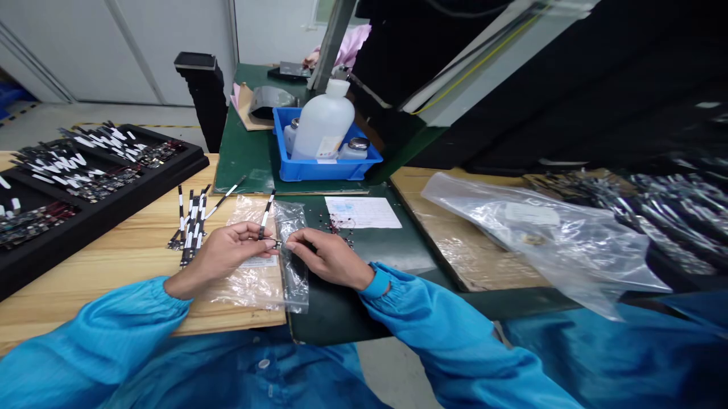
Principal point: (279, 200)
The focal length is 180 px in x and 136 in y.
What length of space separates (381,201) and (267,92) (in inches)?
26.06

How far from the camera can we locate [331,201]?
40.8 cm

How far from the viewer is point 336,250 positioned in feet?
0.781

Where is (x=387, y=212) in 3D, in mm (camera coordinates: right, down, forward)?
(242, 35, 405)

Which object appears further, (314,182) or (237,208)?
(314,182)

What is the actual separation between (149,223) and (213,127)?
843mm

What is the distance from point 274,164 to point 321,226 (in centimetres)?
23.3

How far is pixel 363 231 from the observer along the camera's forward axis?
363mm

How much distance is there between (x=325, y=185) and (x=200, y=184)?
11.35 inches

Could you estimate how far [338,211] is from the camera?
1.280 ft

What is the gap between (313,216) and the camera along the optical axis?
373 mm

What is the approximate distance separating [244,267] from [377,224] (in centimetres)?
28.5

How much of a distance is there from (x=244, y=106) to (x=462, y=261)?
766mm

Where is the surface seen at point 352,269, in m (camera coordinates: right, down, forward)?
(0.096, 0.120, 0.237)

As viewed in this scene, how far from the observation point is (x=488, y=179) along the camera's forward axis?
492 millimetres

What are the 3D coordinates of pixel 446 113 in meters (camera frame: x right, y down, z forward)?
(0.247, -0.169, 0.265)

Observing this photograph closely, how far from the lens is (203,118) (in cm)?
94.2

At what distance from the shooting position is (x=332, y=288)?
303 millimetres

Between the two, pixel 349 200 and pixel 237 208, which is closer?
pixel 237 208

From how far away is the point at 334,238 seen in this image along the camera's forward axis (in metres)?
0.249
